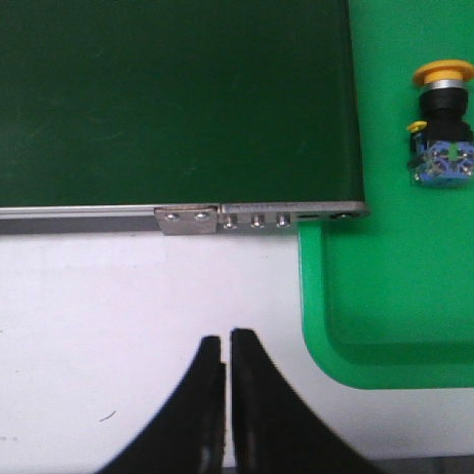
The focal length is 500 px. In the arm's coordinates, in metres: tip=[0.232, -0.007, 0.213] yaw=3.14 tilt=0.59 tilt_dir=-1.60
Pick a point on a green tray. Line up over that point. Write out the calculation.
Green tray: pixel (428, 292)
Spot straight below the gripper: (230, 362)
Offset right in the image ≈ 0.126 m
Offset up in the image ≈ 0.040 m
Image right, in the arm's axes = (cos(yaw), sin(yaw)) = (cos(3.14), sin(3.14)) = (-1.000, 0.002)
Image up, in the arm's axes = (-sin(yaw), cos(yaw)) = (-0.002, -1.000)
Move = offset right * image right + offset up * image up = 0.126 * (-1.000, 0.002) + 0.040 * (-0.002, -1.000) = (-0.126, -0.040) m
Target = tip + move = (0.232, -0.007) + (-0.126, -0.040) = (0.106, -0.047) m
Length of the move = sqrt((-0.126)^2 + (-0.040)^2) = 0.132 m
Lined up to begin with (within 0.02 m)? 0.132 >= 0.02, so no
